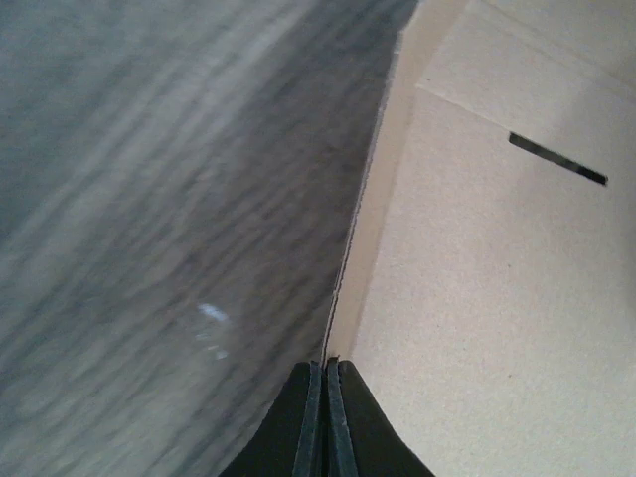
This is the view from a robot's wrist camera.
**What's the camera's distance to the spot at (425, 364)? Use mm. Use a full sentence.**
The spot at (425, 364) is at a depth of 129mm.

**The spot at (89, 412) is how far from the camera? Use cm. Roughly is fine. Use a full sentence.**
Along the camera's viewing axis, the spot at (89, 412) is 15cm out.

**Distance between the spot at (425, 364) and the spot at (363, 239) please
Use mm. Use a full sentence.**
From the spot at (425, 364) to the spot at (363, 239) it is 47mm.

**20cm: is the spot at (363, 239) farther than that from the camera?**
no

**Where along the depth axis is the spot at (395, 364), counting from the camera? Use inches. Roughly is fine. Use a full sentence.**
The depth of the spot at (395, 364) is 5in.

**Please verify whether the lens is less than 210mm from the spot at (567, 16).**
yes

